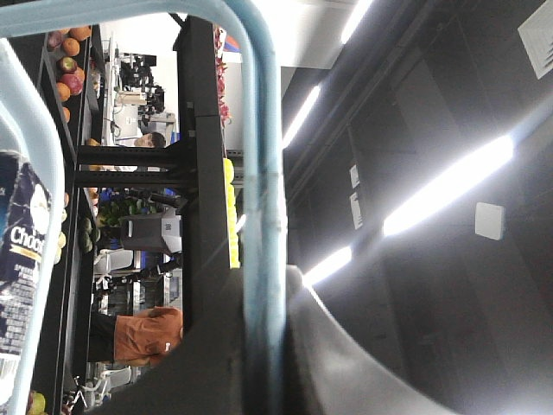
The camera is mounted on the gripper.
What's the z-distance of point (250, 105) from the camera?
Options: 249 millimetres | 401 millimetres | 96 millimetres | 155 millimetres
96 millimetres
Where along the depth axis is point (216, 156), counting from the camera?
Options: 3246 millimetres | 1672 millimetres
1672 millimetres
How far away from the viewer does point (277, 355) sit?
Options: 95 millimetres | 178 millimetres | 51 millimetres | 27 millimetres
95 millimetres
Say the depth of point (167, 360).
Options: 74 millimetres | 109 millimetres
74 millimetres
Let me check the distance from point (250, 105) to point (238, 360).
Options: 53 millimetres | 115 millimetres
53 millimetres
